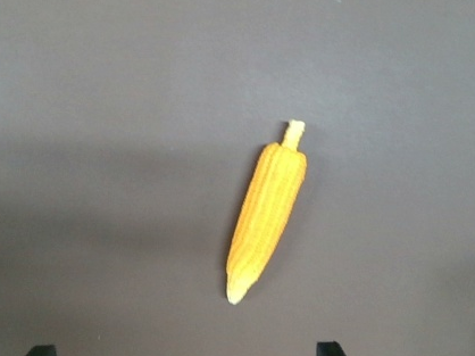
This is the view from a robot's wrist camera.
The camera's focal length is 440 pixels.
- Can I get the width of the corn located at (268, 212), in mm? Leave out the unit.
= 51
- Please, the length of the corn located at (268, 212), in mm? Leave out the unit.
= 210
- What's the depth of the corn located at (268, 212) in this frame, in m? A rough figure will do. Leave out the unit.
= 0.45
